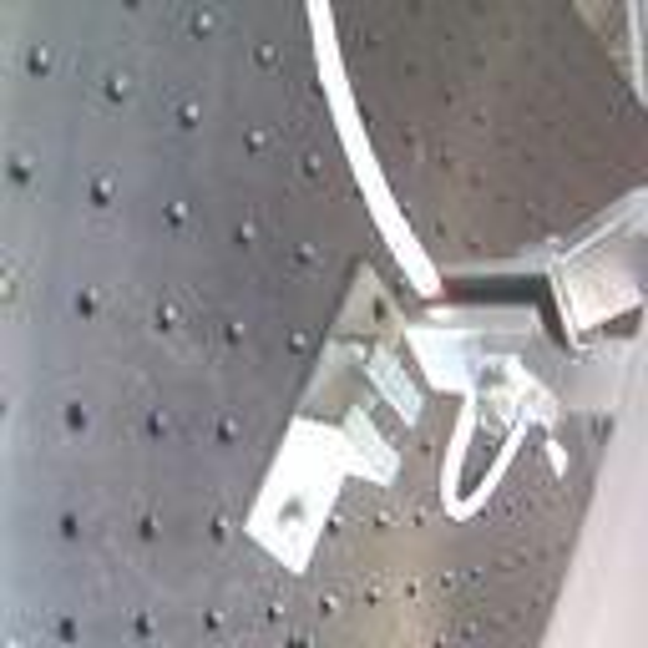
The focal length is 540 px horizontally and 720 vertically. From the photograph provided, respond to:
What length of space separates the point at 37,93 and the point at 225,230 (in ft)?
0.225

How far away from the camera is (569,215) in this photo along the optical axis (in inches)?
12.57

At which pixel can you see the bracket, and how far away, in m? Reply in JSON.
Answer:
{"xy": [356, 417], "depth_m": 0.176}

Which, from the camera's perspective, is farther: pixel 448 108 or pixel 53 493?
pixel 448 108

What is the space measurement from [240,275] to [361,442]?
0.191 feet

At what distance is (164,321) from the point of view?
0.543ft

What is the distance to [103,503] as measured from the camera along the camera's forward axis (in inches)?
5.90

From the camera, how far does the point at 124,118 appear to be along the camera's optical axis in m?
0.154

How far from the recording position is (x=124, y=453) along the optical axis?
15.4cm

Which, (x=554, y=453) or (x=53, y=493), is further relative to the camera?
(x=554, y=453)

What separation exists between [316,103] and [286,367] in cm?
7.6

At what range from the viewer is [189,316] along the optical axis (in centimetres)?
16.8

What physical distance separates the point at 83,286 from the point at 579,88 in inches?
13.18

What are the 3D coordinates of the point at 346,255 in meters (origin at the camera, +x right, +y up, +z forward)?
(0.010, 0.021, 0.207)

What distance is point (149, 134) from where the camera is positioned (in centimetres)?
15.9

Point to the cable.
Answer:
[382,189]

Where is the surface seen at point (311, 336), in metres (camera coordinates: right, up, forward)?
(-0.003, -0.002, 0.196)

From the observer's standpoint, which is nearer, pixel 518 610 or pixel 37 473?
pixel 37 473

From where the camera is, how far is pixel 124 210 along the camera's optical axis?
0.507 feet
